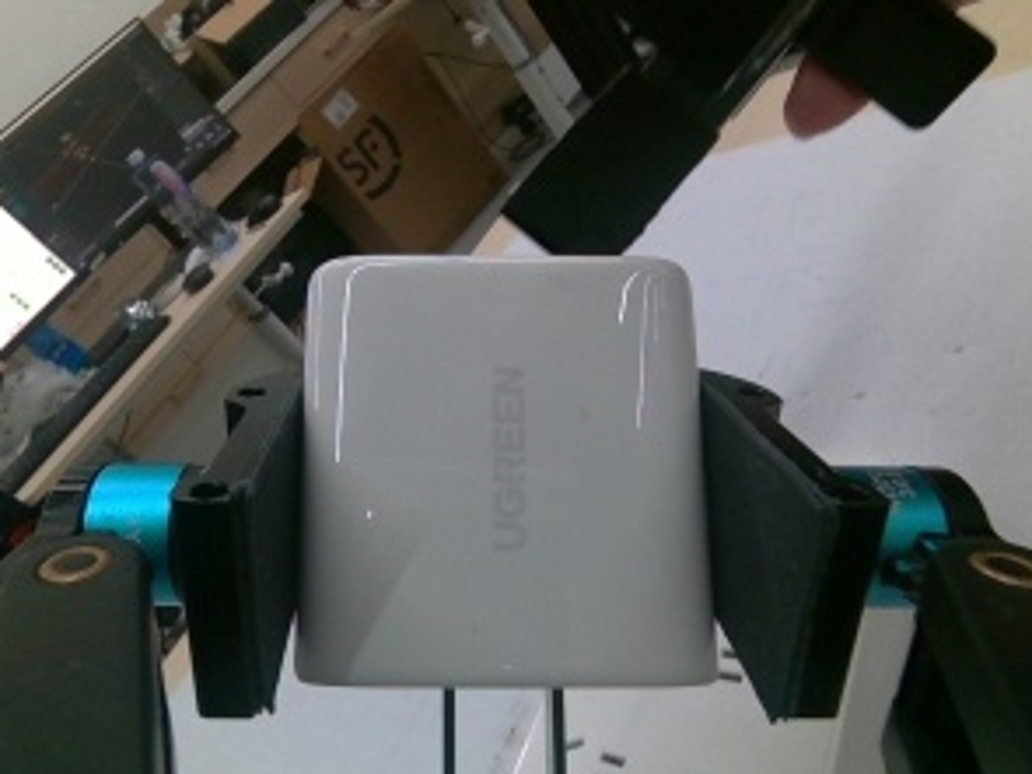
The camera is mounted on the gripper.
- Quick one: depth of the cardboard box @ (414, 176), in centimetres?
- Looks like 263.1 centimetres.
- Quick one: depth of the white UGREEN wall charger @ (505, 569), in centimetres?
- Looks like 7.5 centimetres.
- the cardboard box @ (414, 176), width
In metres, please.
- I'd say 0.659 metres.
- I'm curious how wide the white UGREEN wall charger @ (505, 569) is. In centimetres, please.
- Roughly 4.1 centimetres.
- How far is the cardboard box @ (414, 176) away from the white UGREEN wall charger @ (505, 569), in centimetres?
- It comes to 269.5 centimetres.
